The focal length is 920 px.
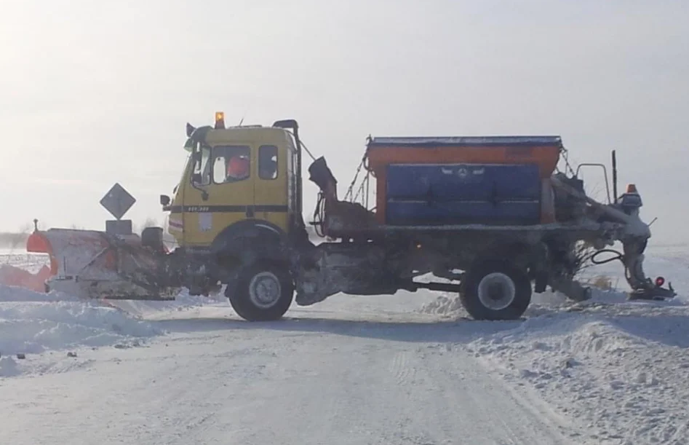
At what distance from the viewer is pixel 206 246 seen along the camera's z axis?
17865 millimetres

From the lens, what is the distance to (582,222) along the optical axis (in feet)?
58.5

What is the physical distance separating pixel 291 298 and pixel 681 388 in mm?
10095

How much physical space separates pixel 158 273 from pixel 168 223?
1.01m

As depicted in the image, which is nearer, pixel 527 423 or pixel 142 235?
pixel 527 423

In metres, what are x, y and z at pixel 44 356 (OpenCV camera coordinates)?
(-3.94, 1.75, 12.04)

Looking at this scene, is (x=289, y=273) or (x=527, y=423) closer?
(x=527, y=423)

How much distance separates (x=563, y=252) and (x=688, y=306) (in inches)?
120

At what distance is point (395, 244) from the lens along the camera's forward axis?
18.0 meters

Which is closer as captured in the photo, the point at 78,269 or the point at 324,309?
the point at 78,269

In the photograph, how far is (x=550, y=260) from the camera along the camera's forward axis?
18024 millimetres

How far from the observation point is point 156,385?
10020mm

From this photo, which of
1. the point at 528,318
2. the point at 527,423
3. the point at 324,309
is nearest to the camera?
the point at 527,423

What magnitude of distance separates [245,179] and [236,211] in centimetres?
65

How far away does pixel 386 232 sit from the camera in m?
17.7

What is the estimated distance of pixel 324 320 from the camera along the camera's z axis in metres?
18.7

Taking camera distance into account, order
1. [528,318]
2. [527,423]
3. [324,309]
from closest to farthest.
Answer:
1. [527,423]
2. [528,318]
3. [324,309]

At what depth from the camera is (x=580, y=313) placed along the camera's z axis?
16.8 m

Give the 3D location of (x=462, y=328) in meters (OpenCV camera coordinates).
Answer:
(2.10, 1.88, 16.39)

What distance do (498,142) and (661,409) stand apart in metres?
9.87

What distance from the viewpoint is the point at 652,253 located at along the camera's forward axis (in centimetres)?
5412

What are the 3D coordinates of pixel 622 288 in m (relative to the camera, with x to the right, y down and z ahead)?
(7.85, 1.87, 25.92)

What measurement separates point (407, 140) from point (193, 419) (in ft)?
33.8
